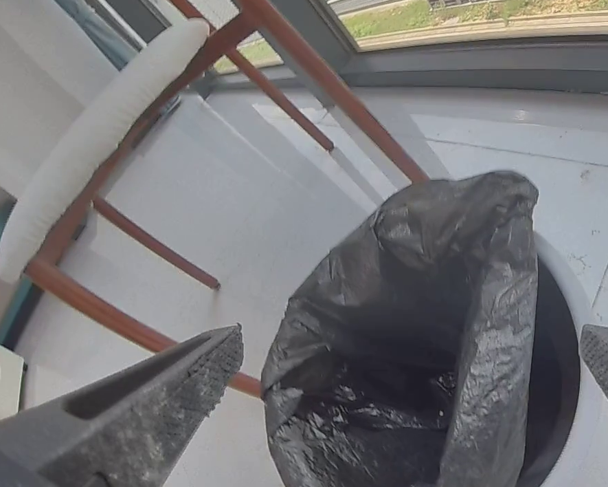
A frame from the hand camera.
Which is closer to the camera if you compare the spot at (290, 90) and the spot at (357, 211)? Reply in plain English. It's the spot at (357, 211).
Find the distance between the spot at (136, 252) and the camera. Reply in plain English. I'd say 142.9 centimeters.
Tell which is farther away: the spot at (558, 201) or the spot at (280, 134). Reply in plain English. The spot at (280, 134) sits farther back.
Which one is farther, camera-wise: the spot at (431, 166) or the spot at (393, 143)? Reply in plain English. I'd go with the spot at (431, 166).
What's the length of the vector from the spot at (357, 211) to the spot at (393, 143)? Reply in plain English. They're about 21.9 centimeters apart.
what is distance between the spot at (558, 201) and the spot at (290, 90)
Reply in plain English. Just about 102.3 centimeters.
